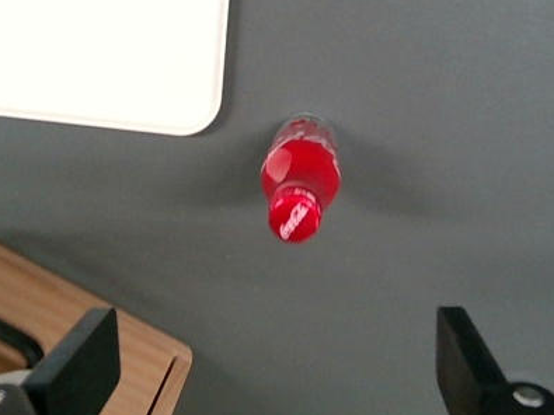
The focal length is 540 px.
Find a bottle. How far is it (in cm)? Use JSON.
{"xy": [300, 170], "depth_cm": 31.8}
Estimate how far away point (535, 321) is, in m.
0.488
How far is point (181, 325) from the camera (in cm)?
49.2
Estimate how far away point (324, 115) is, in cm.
45.4
